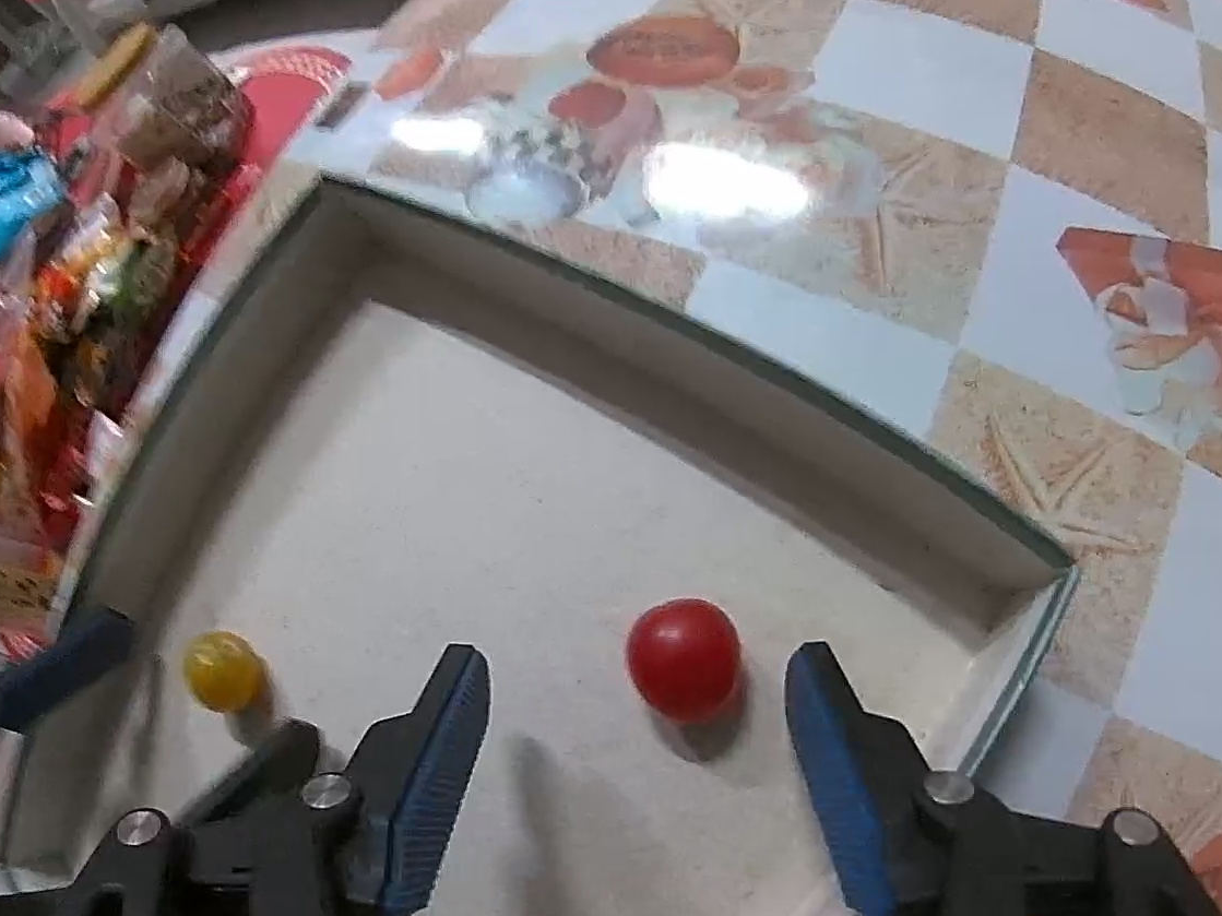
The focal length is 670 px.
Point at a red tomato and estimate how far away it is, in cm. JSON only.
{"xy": [684, 650], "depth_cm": 12.0}
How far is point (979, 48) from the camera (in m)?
0.161
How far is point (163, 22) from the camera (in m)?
1.431
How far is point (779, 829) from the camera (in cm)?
12.5
